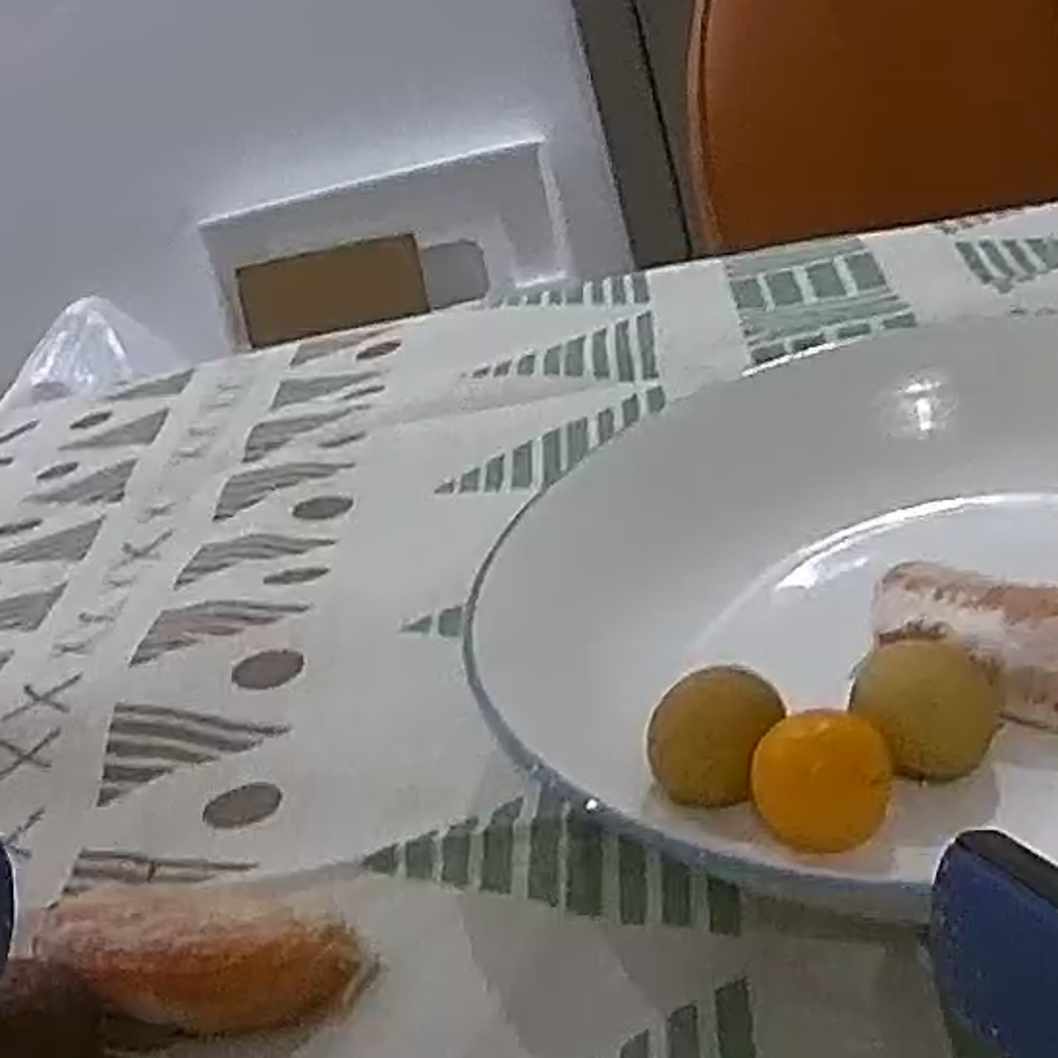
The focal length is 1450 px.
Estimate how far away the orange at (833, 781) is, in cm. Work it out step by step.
Physical size ≈ 2.5 cm
Endpoints: (750, 781), (892, 781)
Size in pixels = 892 − 750 = 142 px
Distance from the camera = focal length × physical size / size in pixels = 1450 × 2.5 / 142 = 25.5 cm
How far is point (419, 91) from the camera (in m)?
1.743
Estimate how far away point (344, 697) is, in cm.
34.3
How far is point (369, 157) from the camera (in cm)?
178.8
